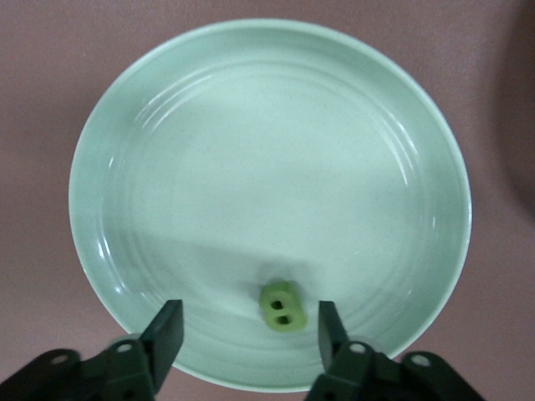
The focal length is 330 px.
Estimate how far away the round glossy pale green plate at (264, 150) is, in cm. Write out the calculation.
Actual size ≈ 19.2 cm
Edge pixels: (85, 272), (451, 133)
Size in the image = sqrt((451 - 85)^2 + (272 - 133)^2) = 392 px
Distance = focal length * actual size / size in the image = 330 * 19.2 / 392 = 16.2 cm
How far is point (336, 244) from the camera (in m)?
0.180
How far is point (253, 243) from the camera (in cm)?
18.5
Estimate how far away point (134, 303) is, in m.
0.189
